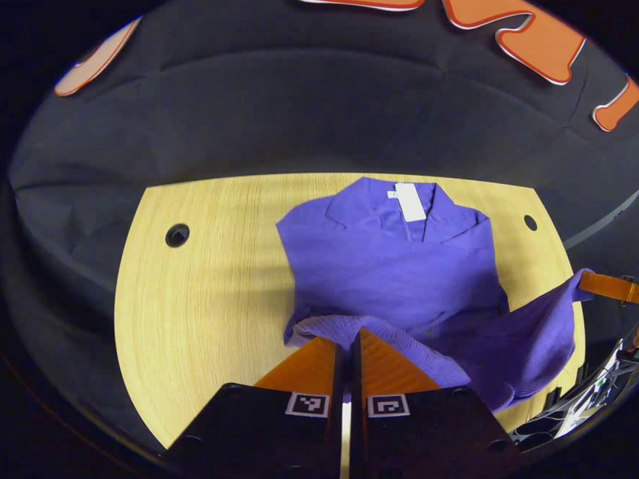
Looking through the camera, the garment at pixel [390, 264] is about 366 mm away.
Point [212, 344] is at a depth of 302 mm.
The distance between the lens and point [358, 286] is 350 mm.
